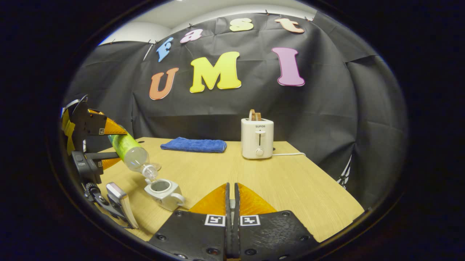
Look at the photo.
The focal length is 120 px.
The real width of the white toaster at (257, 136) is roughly 127 mm.
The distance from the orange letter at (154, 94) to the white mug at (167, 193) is 949 mm.
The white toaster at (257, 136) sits 422 mm from the camera.
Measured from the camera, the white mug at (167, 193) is 152 mm away.
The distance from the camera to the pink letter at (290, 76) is 494 mm.
